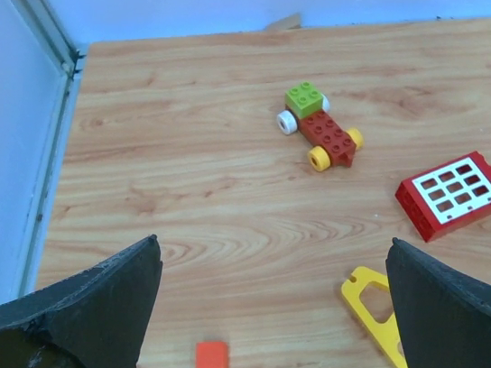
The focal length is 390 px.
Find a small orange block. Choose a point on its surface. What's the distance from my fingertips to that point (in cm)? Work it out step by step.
Where the fingertips would meet: at (274, 246), depth: about 14.9 cm
Small orange block: at (210, 350), depth: about 34.0 cm
Ahead = object depth - fingertip depth = 34.0 - 14.9 = 19.1 cm
Right of the fingertips: about -5.7 cm
Down from the fingertips: about 11.3 cm
Straight-line distance = sqrt(ahead^2 + right^2 + down^2) = sqrt(19.1^2 + (-5.7)^2 + 11.3^2) = 22.9 cm
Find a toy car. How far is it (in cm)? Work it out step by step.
Location: (303, 116)
Edge pixels: (285, 97), (350, 164)
Apparent size = sqrt((350 - 285)^2 + (164 - 97)^2) = 93 px
Actual size: about 11.0 cm
Distance from the camera = focal length * actual size / apparent size = 390 * 11.0 / 93 = 46.1 cm
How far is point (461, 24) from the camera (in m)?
0.566
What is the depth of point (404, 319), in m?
0.129
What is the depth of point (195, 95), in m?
0.514
